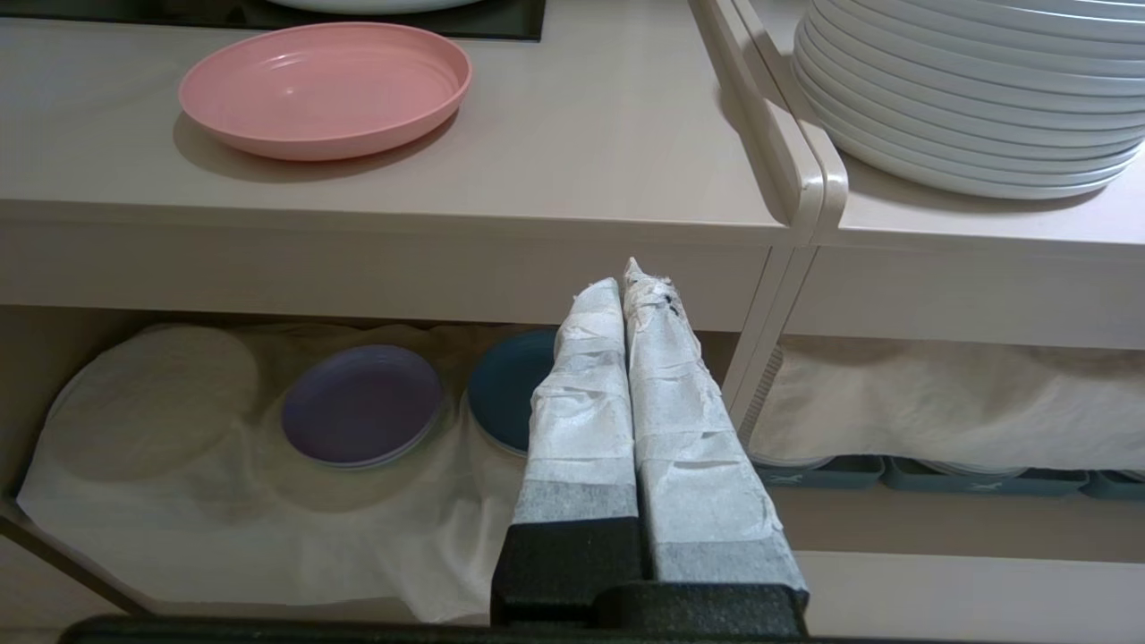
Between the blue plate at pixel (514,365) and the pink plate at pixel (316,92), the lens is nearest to the pink plate.
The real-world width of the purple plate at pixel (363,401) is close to 19.2 cm.
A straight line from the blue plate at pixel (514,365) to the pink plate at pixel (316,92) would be 42.7 cm long.
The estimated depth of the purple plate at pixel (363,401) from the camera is 75.0 cm.
